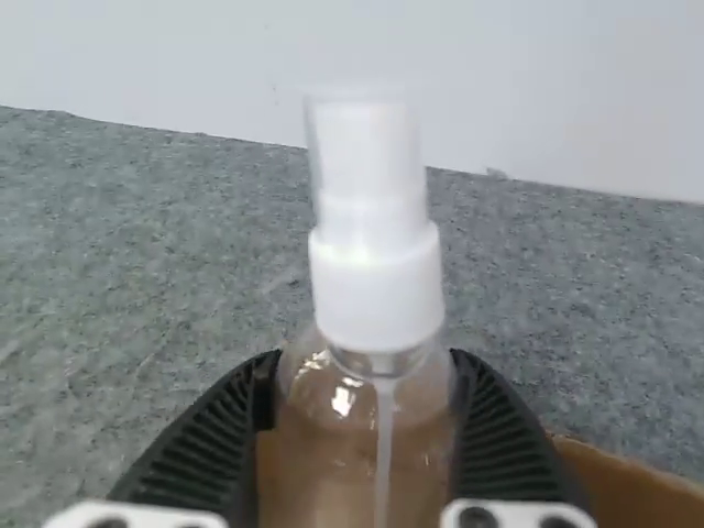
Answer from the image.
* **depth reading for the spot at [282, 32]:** 28.0 cm.
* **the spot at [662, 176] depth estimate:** 28.9 cm.
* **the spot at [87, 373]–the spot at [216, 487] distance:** 16.1 cm.
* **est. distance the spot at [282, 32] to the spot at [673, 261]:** 24.7 cm.
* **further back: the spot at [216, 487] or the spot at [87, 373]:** The spot at [87, 373].
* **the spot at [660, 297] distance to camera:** 24.7 cm.
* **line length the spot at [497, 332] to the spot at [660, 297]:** 8.8 cm.
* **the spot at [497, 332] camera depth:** 23.0 cm.
